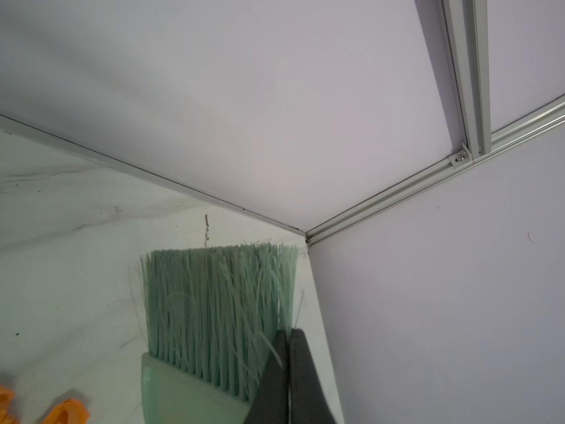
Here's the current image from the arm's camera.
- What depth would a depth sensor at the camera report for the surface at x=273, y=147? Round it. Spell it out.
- thirty-six centimetres
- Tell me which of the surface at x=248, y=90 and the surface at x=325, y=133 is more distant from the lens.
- the surface at x=325, y=133
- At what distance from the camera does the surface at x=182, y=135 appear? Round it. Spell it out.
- thirty-two centimetres
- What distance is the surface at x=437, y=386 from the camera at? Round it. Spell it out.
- forty-two centimetres
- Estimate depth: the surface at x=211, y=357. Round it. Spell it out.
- eleven centimetres
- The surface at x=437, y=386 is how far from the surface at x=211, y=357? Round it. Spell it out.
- forty-nine centimetres
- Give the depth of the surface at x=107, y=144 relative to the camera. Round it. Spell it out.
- thirty-one centimetres
